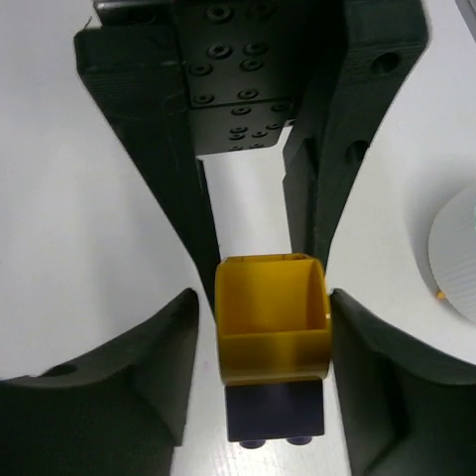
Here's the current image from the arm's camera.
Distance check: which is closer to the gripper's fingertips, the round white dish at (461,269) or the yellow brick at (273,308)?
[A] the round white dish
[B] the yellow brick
B
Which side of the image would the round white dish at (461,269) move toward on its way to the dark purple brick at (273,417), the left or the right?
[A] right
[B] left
B
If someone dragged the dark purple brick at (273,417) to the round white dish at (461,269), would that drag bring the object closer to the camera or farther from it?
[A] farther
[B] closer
A
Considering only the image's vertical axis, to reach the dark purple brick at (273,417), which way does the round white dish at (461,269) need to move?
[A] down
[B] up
A
